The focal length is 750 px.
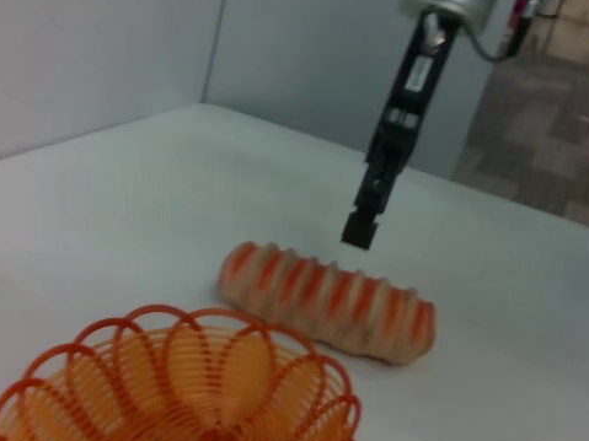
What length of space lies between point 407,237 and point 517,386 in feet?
0.66

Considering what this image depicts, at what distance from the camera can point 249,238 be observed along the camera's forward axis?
1.860 ft

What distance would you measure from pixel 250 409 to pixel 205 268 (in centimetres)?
16.8

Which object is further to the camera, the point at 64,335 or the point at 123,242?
the point at 123,242

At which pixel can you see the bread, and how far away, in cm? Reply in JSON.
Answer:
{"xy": [331, 299], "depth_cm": 44.7}

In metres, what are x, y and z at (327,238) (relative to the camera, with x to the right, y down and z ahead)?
(0.027, 0.015, 0.600)

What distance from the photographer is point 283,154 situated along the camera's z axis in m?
0.78

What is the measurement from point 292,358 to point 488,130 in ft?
10.40

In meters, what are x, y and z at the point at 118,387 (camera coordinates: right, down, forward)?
(-0.078, 0.075, 0.333)

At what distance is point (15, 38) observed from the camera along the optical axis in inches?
22.24

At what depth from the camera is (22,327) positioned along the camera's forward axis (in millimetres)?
401

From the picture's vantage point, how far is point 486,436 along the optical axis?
40.7 cm

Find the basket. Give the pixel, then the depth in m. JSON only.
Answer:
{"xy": [173, 420], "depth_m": 0.341}

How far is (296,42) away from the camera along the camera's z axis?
0.88 meters

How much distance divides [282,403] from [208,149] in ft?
1.38

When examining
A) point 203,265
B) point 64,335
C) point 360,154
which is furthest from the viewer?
point 360,154

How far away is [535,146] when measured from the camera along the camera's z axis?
3.29 meters

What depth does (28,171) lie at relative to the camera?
1.947 ft

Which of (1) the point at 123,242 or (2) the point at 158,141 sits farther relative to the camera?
(2) the point at 158,141
